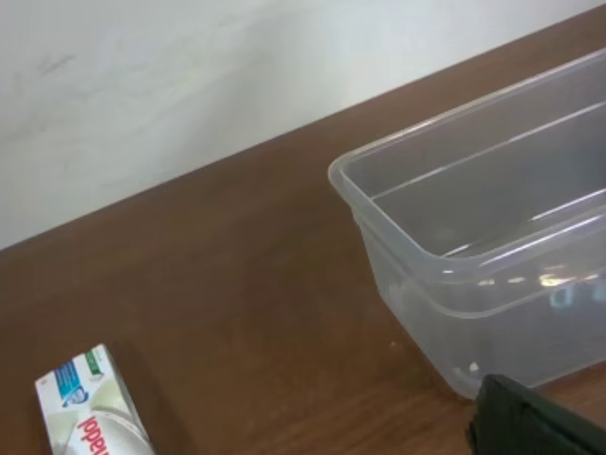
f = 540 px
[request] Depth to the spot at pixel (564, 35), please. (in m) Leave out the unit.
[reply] 0.657
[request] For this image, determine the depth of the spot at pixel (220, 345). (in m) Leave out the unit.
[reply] 0.364
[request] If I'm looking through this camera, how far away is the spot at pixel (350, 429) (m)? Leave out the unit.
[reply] 0.288
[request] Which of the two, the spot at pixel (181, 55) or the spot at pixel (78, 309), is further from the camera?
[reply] spot at pixel (181, 55)
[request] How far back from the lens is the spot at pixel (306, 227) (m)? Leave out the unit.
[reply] 0.461
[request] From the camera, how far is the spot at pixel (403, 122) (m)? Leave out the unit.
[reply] 0.579
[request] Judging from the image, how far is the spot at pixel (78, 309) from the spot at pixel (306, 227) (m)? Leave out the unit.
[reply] 0.211
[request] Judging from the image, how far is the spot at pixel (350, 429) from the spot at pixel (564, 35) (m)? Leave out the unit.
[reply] 0.563
